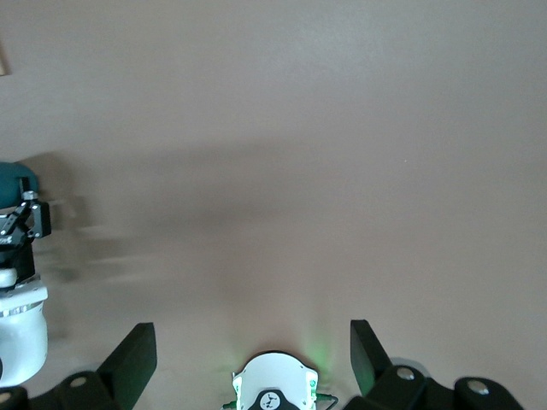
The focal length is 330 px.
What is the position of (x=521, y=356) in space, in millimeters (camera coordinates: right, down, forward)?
(526, 322, 701)

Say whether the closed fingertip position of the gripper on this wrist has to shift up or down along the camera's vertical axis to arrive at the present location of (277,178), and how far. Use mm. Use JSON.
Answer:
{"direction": "up", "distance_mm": 109}

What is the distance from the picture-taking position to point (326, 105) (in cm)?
53.6

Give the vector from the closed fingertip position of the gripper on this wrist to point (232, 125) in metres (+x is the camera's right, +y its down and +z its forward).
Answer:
(-0.062, -0.193, 0.386)

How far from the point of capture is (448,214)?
0.596 meters

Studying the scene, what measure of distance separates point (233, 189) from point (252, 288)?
208mm

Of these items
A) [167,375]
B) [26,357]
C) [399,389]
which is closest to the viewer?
[399,389]

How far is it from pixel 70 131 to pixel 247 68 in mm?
320

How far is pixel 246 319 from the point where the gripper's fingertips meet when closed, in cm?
55.2

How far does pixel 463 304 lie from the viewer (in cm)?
66.1

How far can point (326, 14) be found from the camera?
490 mm

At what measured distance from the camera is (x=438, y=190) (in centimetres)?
58.1

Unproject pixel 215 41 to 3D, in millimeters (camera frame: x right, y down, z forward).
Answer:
(-92, -254, 506)

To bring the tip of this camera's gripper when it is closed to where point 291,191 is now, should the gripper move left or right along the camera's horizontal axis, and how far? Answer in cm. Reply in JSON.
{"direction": "right", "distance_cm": 3.8}

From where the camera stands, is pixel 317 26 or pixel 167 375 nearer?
pixel 317 26

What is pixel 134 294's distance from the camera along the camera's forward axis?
2.195 feet

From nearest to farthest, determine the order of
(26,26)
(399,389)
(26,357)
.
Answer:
(399,389) < (26,357) < (26,26)

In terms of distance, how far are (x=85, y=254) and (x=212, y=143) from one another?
0.341 meters

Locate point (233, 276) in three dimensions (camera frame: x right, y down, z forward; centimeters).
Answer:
(-8.2, 13.7, 64.9)

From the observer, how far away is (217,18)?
0.495 m

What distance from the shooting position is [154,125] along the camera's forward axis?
553mm

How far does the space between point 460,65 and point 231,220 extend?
1.492ft

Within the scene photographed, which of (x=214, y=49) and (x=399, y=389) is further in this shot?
(x=214, y=49)

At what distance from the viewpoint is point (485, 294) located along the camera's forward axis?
2.138ft

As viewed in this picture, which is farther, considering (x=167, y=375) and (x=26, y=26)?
(x=167, y=375)

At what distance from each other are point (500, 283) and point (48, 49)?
90.1 centimetres

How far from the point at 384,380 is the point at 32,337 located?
54.5cm
